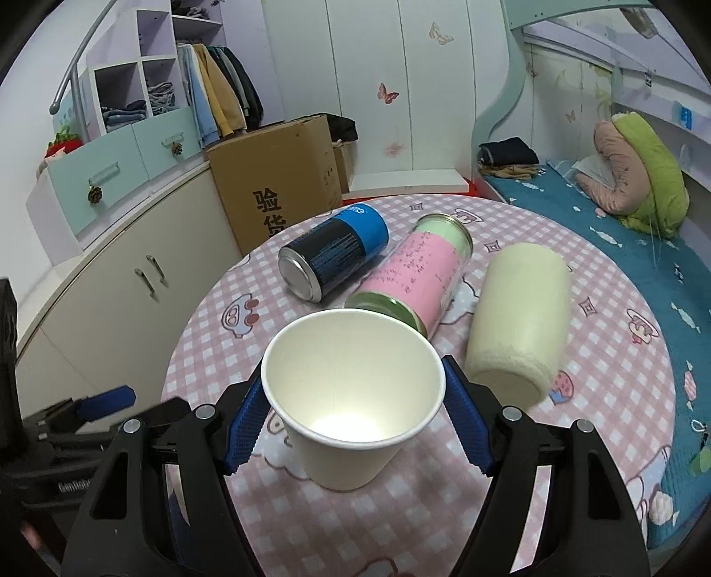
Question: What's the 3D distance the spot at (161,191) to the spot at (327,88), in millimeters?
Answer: I'd say 1077 mm.

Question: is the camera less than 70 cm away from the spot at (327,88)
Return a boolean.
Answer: False

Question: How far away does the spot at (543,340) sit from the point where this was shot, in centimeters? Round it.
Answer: Depth: 13 cm.

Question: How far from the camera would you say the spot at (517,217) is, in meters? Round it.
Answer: 0.36 m or so.

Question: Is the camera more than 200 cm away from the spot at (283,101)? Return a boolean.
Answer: False

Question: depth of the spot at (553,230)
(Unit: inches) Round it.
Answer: Close to 13 in.

